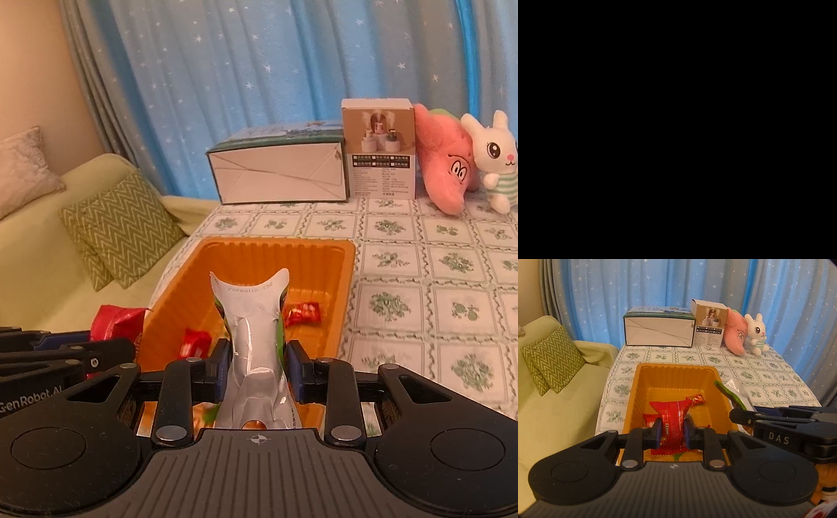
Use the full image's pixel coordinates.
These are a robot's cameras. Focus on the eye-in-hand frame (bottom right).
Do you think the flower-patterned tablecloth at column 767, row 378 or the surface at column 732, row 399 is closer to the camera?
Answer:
surface at column 732, row 399
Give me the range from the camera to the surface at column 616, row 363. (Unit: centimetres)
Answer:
48.6
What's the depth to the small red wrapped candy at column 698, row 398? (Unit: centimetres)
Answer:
37.7
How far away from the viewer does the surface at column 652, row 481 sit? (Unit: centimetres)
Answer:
4.9
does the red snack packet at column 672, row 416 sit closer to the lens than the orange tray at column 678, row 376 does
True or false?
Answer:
true
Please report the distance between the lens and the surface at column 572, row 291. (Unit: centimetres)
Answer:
78.6
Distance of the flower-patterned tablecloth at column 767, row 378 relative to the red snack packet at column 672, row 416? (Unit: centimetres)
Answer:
50.4
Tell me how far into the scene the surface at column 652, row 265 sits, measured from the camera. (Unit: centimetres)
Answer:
64.4
